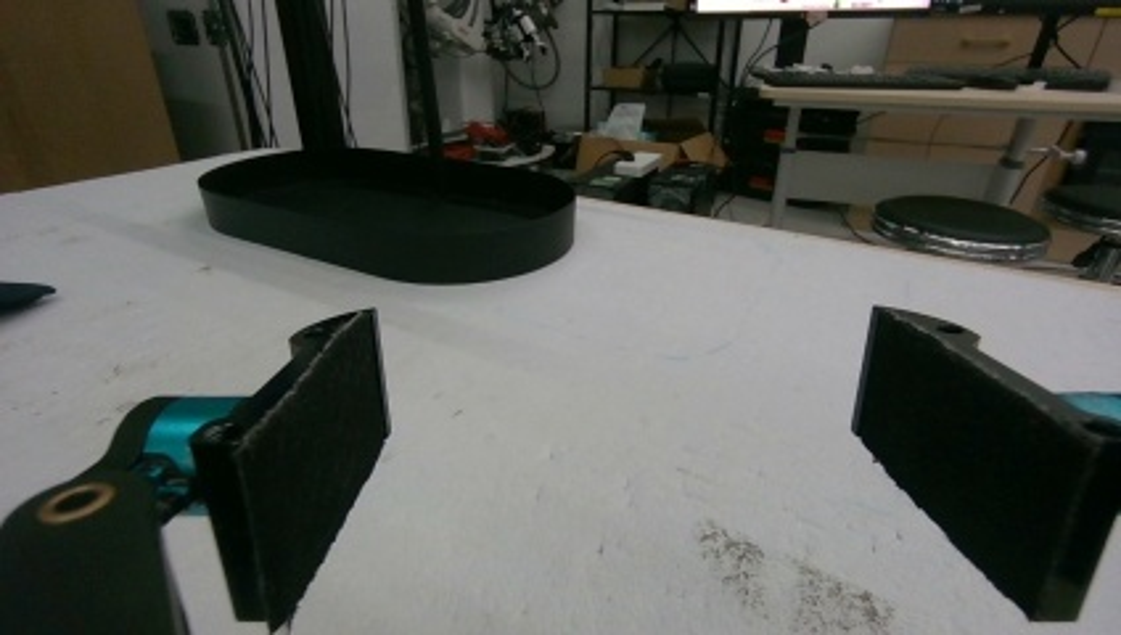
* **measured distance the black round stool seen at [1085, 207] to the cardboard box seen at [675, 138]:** 179 centimetres
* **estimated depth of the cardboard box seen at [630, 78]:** 308 centimetres
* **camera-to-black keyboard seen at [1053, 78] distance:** 134 centimetres
